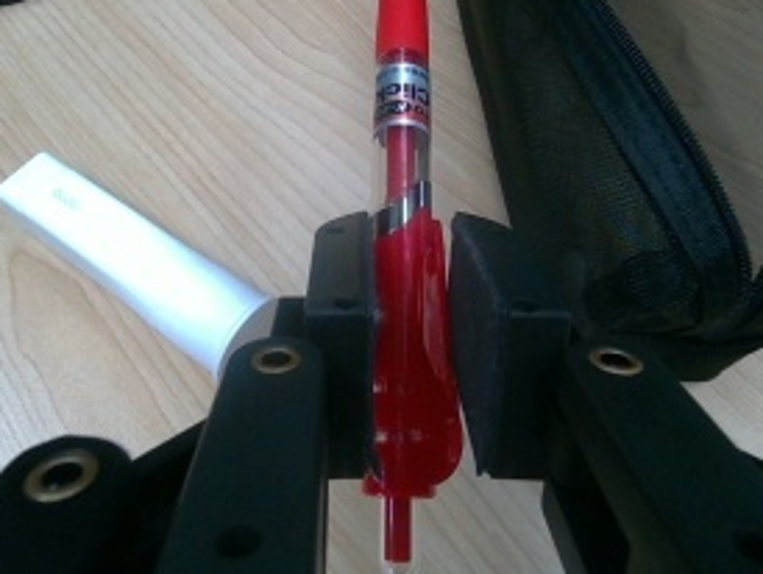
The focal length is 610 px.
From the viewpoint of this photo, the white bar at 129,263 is 16 cm away.
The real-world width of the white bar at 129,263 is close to 2 cm.
